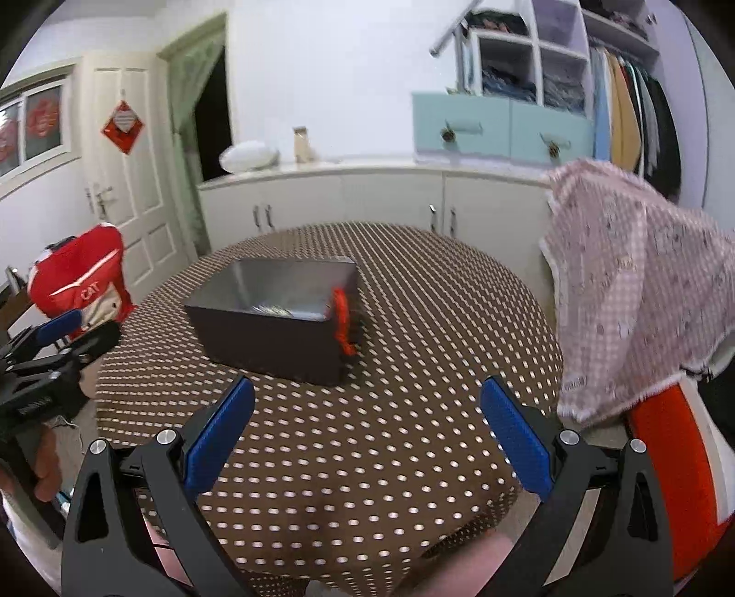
So is the point at (485,440) further from the camera than 30 centimetres, would you say? Yes or no?
Answer: no
So which is further, the point at (610,292) or the point at (258,103)?
Answer: point at (258,103)
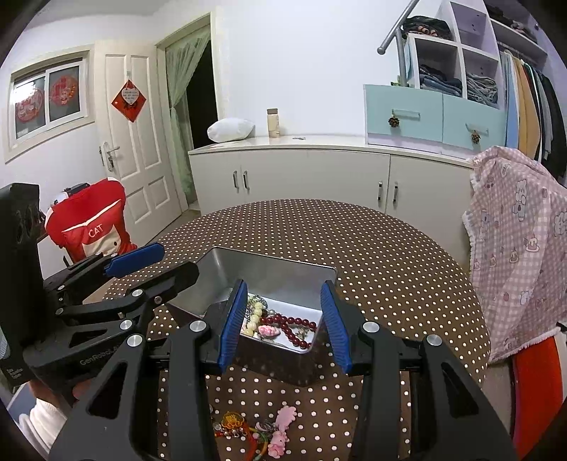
So is the point at (419,112) further from the camera than 200 centimetres, would you say? Yes or no?
Answer: no
So which is further, the point at (130,248) or the point at (247,161)?
Answer: point at (247,161)
